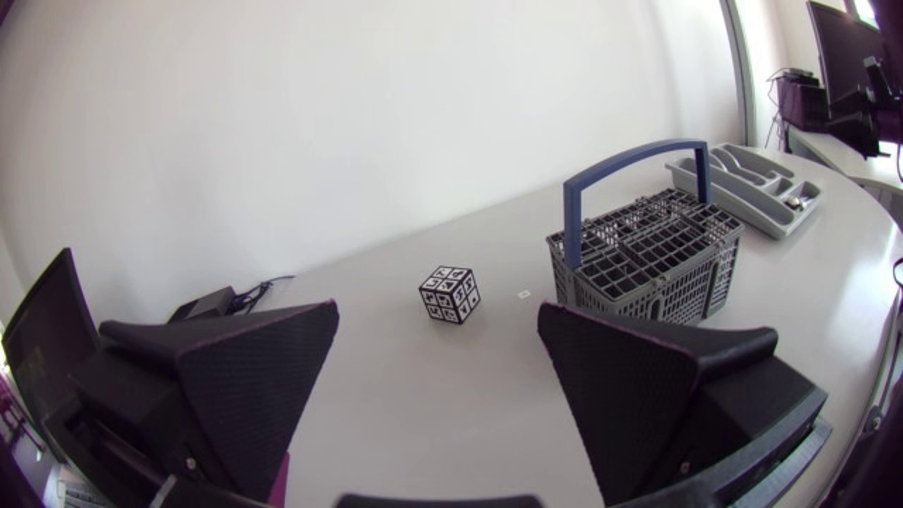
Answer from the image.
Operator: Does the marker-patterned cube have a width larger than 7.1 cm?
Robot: Yes.
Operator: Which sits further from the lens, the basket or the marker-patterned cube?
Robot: The marker-patterned cube.
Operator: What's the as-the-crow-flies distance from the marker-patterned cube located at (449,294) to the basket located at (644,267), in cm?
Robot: 26.0 cm.
